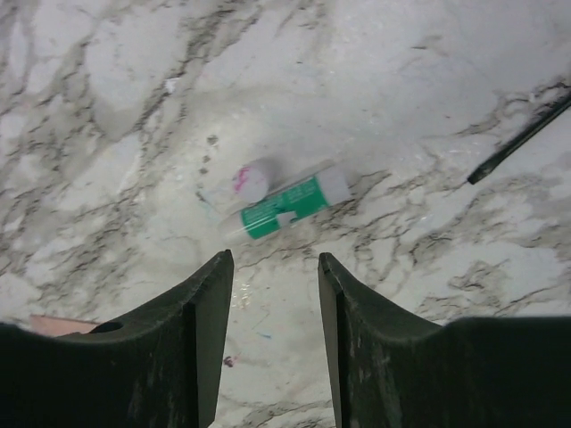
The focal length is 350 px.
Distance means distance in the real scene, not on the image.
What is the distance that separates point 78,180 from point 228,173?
0.10 m

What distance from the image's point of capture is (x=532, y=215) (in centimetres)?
19.5

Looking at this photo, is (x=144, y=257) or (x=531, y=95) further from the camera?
(x=144, y=257)

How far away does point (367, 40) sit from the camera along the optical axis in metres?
0.18

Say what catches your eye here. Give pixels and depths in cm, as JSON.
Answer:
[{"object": "thin black rod", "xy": [522, 138], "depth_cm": 18.1}, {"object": "envelope", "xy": [59, 324], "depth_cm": 25.4}, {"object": "green-and-white glue stick", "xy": [290, 202], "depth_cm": 18.7}]

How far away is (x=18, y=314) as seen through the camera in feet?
0.84

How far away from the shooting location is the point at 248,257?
222 millimetres

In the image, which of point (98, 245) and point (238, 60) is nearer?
point (238, 60)

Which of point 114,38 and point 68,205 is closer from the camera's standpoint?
point 114,38

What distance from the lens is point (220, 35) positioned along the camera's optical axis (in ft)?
0.60

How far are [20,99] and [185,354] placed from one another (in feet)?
0.69

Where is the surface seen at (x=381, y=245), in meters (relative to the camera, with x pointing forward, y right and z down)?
(0.210, 0.056, 0.017)

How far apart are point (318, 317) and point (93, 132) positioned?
0.595 feet

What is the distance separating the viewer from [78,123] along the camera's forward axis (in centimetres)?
20.7

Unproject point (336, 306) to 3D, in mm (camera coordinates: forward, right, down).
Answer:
(91, 13, 23)

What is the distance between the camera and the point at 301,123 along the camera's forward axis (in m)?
0.19

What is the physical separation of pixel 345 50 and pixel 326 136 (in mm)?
45

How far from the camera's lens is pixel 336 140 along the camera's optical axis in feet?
0.64
